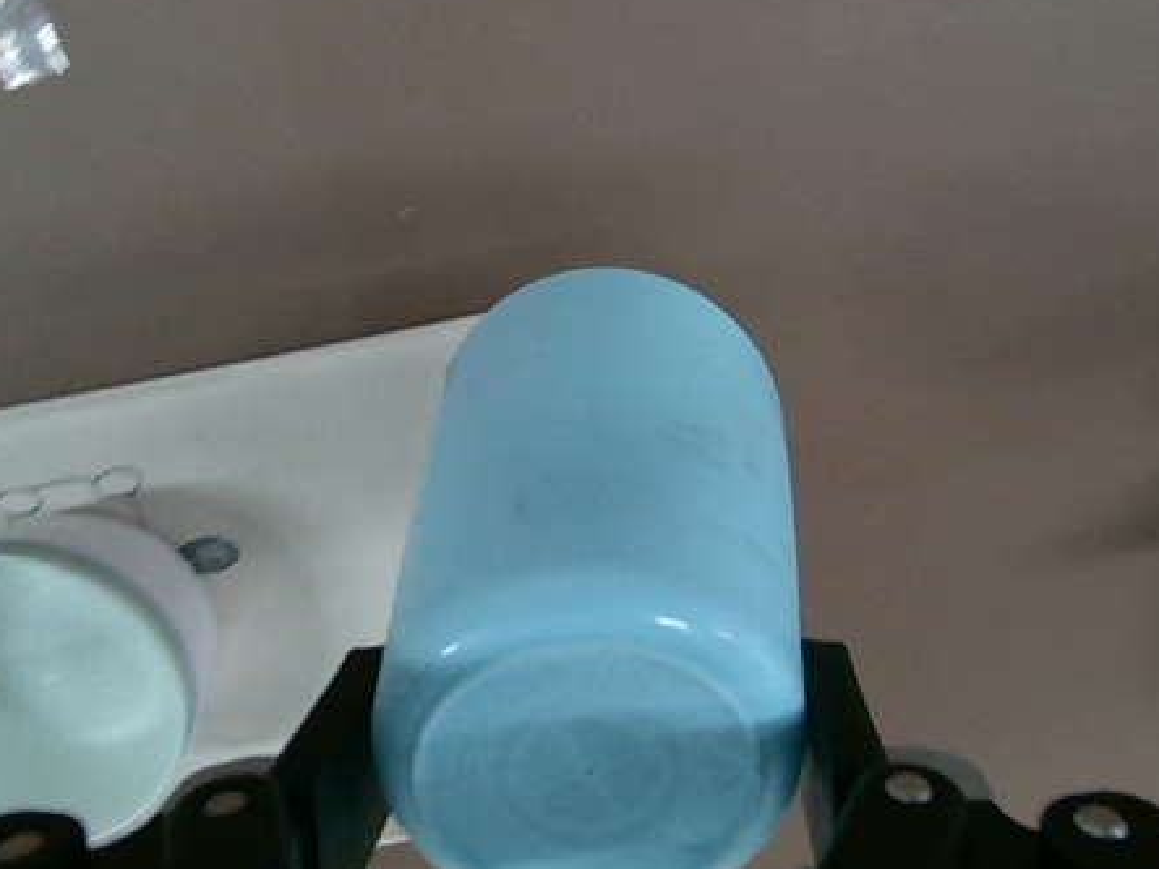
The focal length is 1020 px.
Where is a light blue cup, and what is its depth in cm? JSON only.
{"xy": [588, 724], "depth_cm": 12.8}
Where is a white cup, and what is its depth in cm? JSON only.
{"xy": [24, 671], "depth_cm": 39.7}
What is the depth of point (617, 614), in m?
0.12
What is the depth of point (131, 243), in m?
0.38
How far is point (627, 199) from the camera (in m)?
0.38
